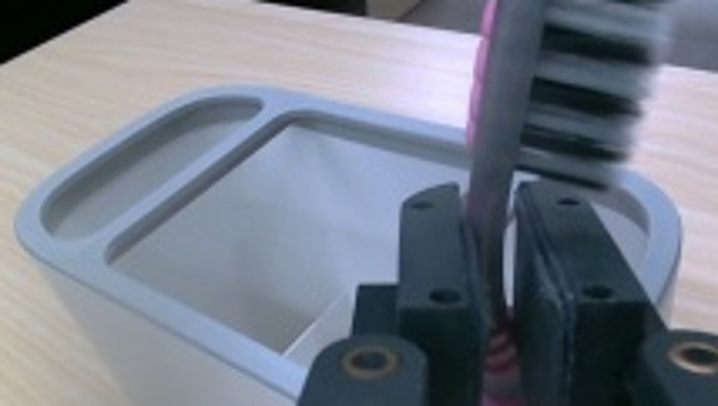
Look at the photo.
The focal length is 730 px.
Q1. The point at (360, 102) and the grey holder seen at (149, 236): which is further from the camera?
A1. Probably the point at (360, 102).

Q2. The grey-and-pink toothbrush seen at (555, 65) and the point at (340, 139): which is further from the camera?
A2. Probably the point at (340, 139).

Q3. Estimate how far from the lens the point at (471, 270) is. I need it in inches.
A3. Roughly 3.3 in.

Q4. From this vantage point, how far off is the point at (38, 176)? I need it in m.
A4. 0.437 m, roughly.

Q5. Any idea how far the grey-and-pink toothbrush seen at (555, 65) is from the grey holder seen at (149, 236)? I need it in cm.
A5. Best guess: 12.0 cm.

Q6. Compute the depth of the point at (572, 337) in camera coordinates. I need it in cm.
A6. Maybe 7.4 cm.

